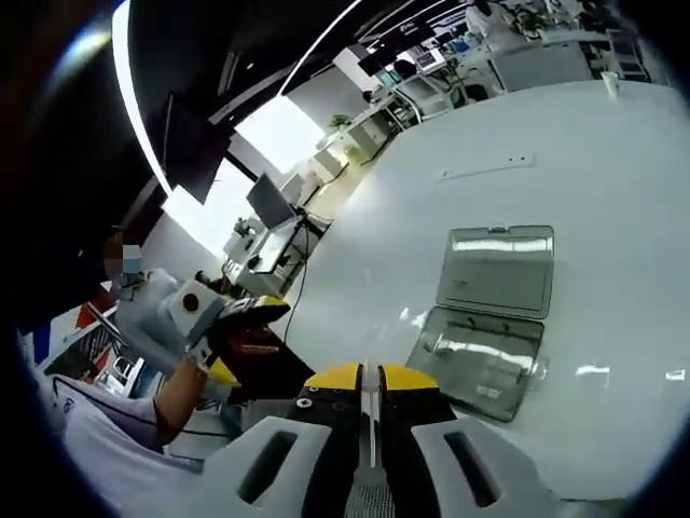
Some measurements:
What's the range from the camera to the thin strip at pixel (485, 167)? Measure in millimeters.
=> Roughly 482 mm
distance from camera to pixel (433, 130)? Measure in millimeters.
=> Roughly 865 mm
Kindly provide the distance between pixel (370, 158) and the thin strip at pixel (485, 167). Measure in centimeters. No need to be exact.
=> Roughly 364 cm
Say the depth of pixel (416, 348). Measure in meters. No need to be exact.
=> Roughly 0.29 m
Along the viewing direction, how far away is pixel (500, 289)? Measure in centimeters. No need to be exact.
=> Roughly 26 cm
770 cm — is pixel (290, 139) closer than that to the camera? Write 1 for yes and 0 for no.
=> 1
